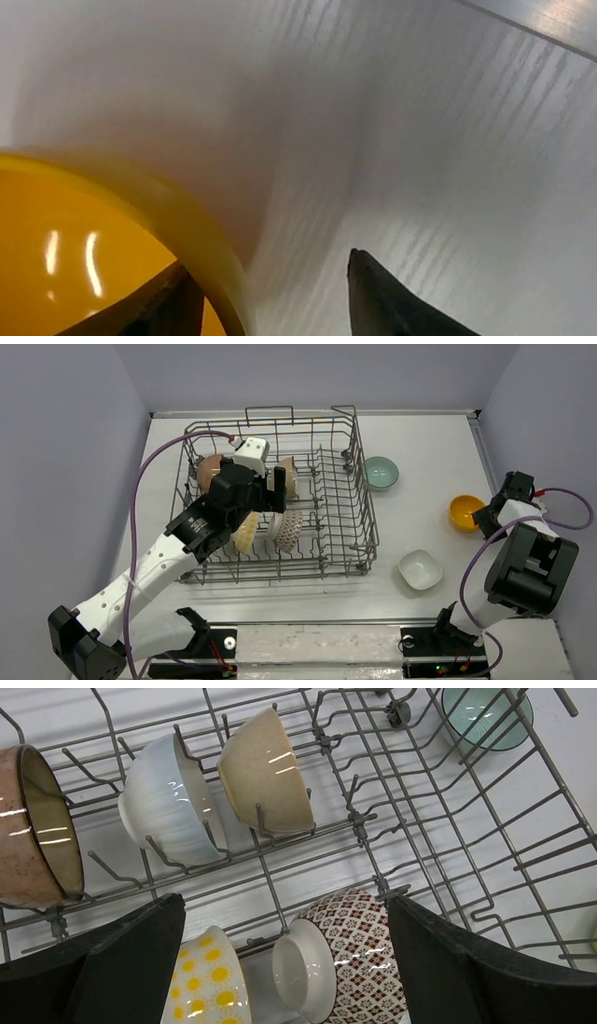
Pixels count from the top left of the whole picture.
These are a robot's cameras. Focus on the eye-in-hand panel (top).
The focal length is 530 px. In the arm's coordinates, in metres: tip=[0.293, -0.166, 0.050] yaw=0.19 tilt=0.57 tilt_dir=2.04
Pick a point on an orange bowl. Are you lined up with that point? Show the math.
Orange bowl: pixel (24, 272)
Where the gripper would land: (275, 263)
Error right in the image ≈ -0.086 m
Error up in the image ≈ -0.012 m
Image right, in the arm's axes = (cos(yaw), sin(yaw)) = (cos(0.19), sin(0.19)) = (0.982, 0.189)
Image up, in the arm's axes = (-sin(yaw), cos(yaw)) = (-0.189, 0.982)
Move = error right · image right + error up · image up = -0.086 · (0.982, 0.189) + (-0.012) · (-0.189, 0.982) = (-0.082, -0.028) m
Target = tip + move = (0.293, -0.166) + (-0.082, -0.028) = (0.211, -0.194) m
Distance to move = √((-0.082)² + (-0.028)²) = 0.087 m
Lined up (within 0.02 m)? 0.087 ≥ 0.02, so no
